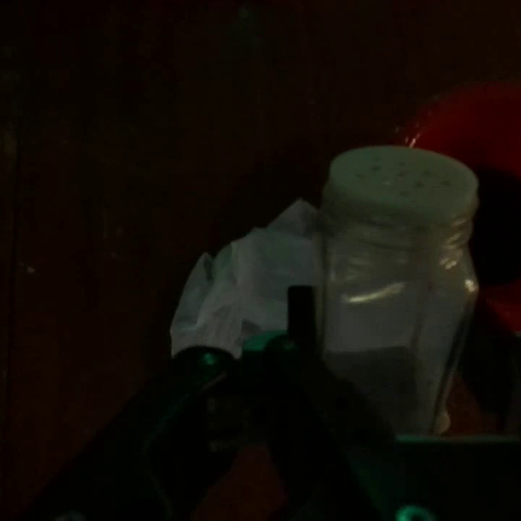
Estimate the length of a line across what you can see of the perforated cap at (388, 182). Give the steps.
True size ≈ 3.8 cm
Opposite edges: (329, 173), (476, 196)
Apparent size = √((476 - 329)² + (196 - 173)²) = 149 px
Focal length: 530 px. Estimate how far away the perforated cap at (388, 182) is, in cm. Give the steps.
Distance = focal length × true size / apparent size = 530 × 3.8 / 149 = 13.5 cm
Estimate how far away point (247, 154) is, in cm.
34.9
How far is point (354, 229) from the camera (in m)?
0.134
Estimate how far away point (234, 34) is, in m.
0.374
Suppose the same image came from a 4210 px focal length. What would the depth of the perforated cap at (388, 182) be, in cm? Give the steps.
Distance = focal length × true size / apparent size = 4210 × 3.8 / 149 = 107.4 cm
